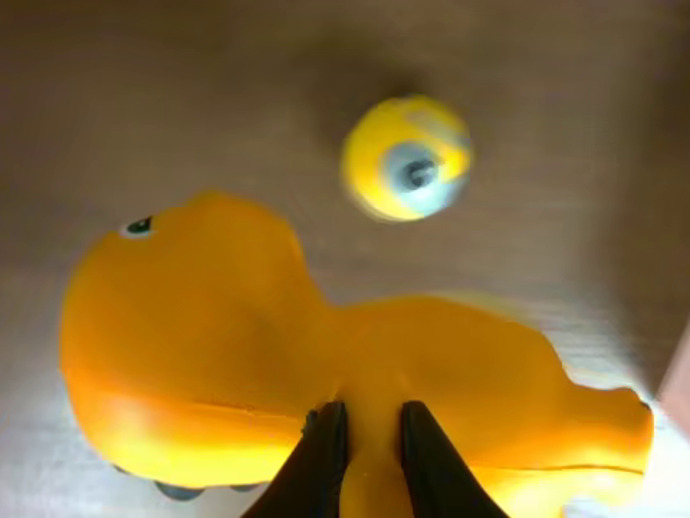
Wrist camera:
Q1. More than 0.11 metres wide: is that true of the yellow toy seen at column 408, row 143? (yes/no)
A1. no

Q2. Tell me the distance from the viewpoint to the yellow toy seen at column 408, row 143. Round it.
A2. approx. 8 inches

